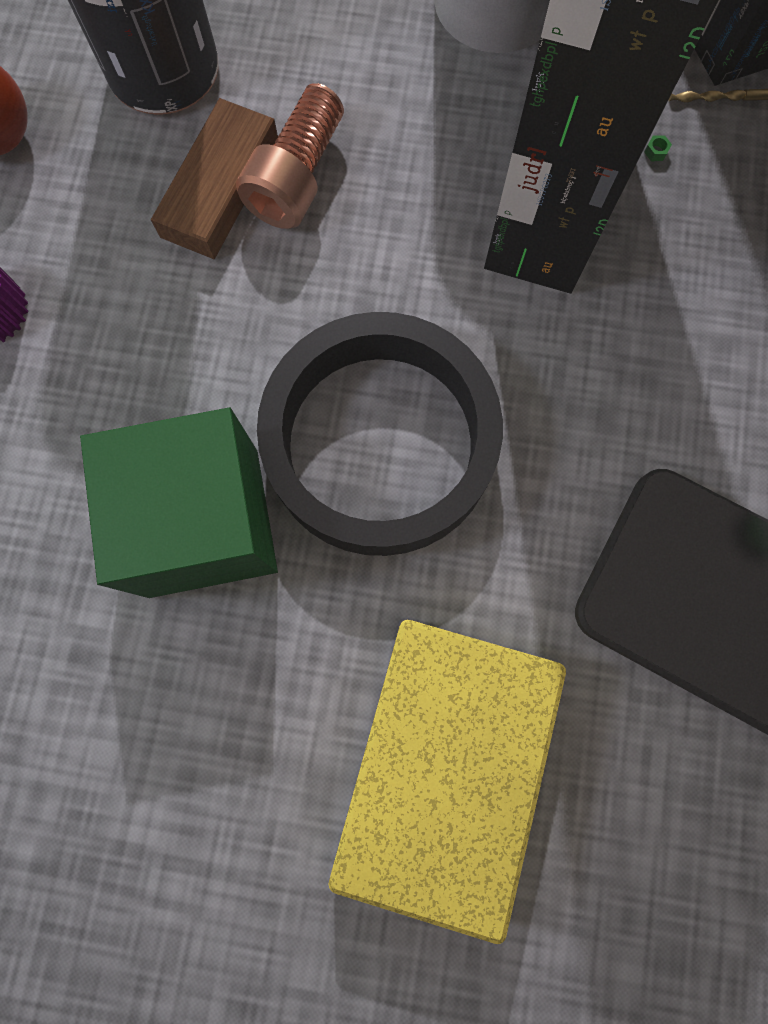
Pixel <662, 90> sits 20 centimeters from the camera.
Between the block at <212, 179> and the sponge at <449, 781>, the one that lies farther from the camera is the block.
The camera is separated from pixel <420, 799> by 24 centimeters.
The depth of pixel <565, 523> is 29 centimeters.
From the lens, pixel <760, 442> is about 30 centimeters away.
